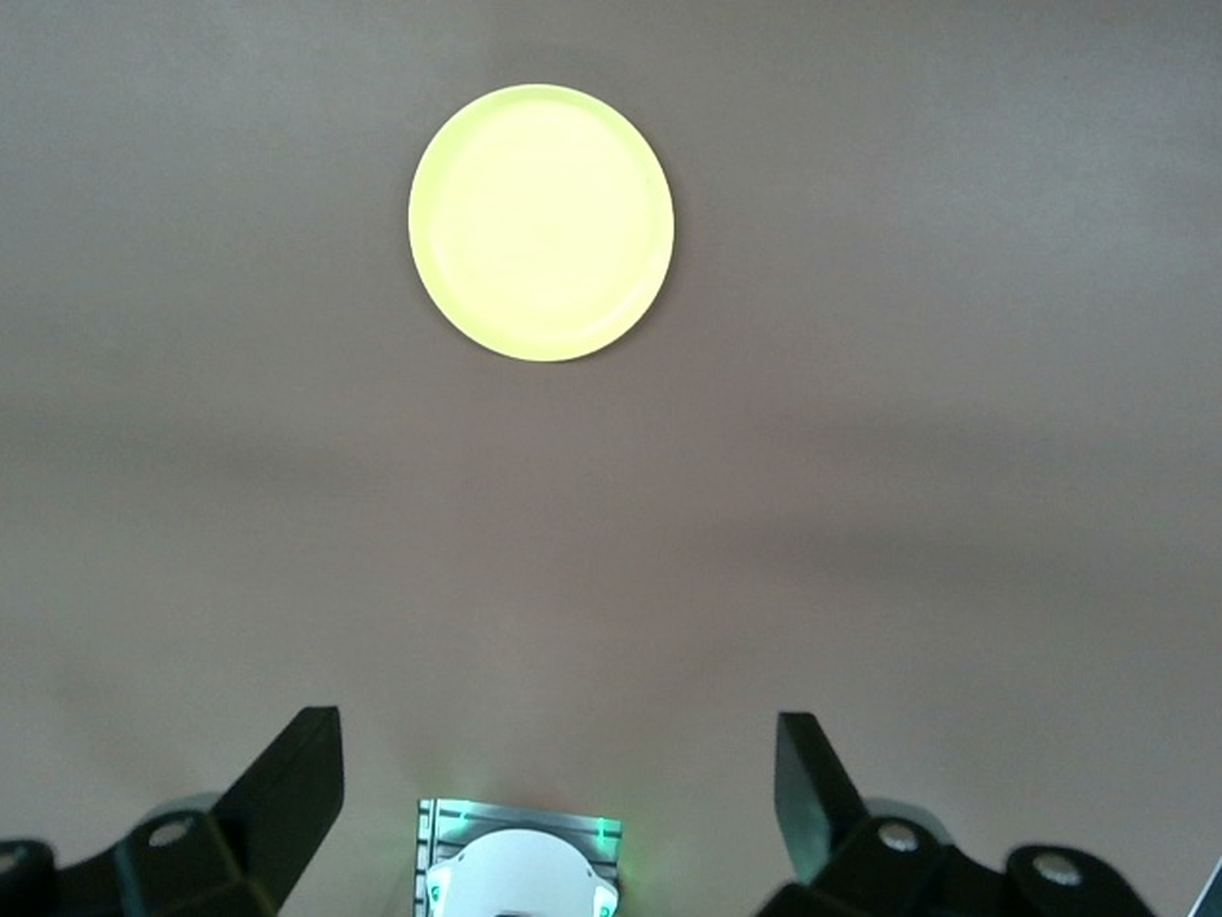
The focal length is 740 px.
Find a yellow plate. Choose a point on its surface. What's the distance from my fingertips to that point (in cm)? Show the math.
Where the fingertips would meet: at (567, 730), depth ~ 16.4 cm
Yellow plate: at (543, 222), depth ~ 52.4 cm
Forward = object depth - fingertip depth = 52.4 - 16.4 = 36.0 cm
Right of the fingertips ~ -4.1 cm
Down from the fingertips ~ -22.9 cm
Total distance = sqrt(forward**2 + right**2 + down**2) = sqrt(36.0**2 + (-4.1)**2 + (-22.9)**2) = 42.9 cm
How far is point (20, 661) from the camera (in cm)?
65.3
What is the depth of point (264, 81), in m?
0.501
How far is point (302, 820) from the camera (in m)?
0.131
